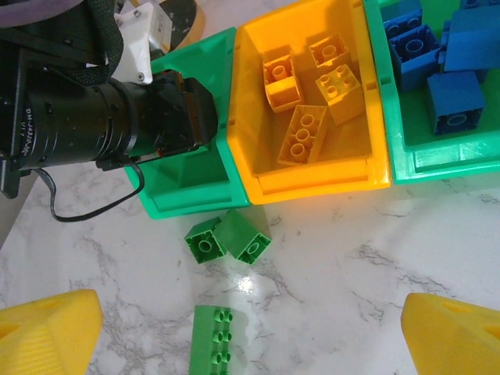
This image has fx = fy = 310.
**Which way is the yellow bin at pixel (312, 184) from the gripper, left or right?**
right

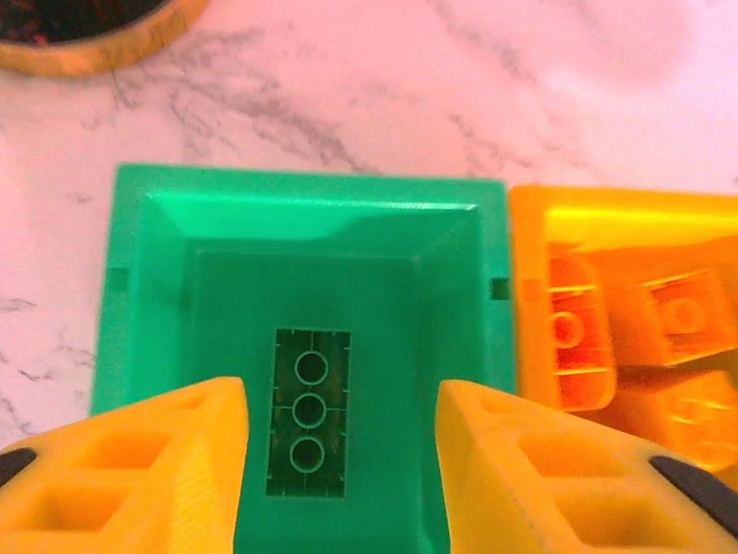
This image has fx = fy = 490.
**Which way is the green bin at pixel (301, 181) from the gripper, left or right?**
left

